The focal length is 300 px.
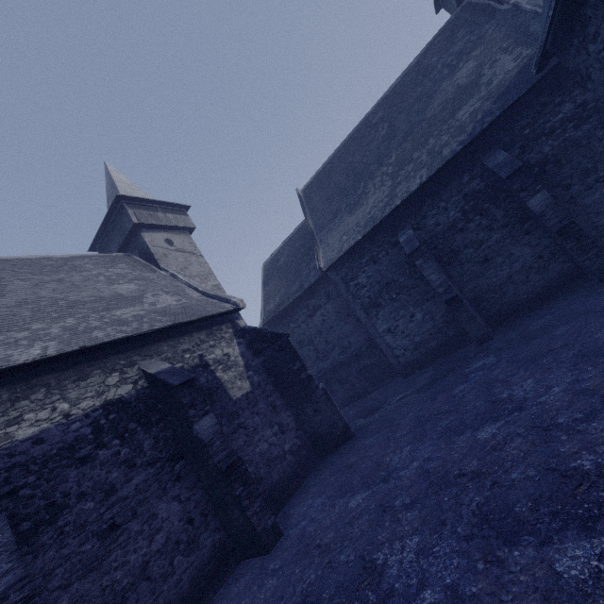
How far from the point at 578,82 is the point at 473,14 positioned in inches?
271

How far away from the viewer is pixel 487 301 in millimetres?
12883

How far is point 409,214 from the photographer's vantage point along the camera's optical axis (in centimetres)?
1395

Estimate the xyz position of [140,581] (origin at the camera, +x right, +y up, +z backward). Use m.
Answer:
(-3.46, -5.99, -6.46)

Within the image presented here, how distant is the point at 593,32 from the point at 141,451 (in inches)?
633

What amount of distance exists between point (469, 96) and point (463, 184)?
3862 millimetres

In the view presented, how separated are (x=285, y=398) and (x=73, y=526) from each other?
23.6ft

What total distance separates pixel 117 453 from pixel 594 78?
56.0ft

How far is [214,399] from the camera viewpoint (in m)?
10.1

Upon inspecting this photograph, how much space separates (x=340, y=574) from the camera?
16.9ft

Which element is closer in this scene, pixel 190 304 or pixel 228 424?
pixel 228 424

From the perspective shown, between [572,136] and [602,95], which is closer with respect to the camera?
[602,95]

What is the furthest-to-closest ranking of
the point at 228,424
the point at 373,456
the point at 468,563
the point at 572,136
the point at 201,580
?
1. the point at 572,136
2. the point at 228,424
3. the point at 373,456
4. the point at 201,580
5. the point at 468,563

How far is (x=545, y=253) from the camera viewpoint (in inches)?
458

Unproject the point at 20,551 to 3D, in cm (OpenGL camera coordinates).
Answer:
(-527, -467, -564)

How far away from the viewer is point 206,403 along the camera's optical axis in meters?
8.66

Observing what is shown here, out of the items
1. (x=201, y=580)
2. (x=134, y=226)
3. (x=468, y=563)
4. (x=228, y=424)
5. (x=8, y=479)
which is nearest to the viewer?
(x=468, y=563)

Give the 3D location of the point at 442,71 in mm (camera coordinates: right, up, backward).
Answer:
(6685, 11007, -14406)

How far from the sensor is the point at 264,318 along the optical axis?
20.0m

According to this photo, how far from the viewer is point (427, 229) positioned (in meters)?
13.6

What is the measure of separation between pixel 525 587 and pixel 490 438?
10.4 feet

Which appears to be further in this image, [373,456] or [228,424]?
[228,424]

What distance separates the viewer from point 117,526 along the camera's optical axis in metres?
6.73
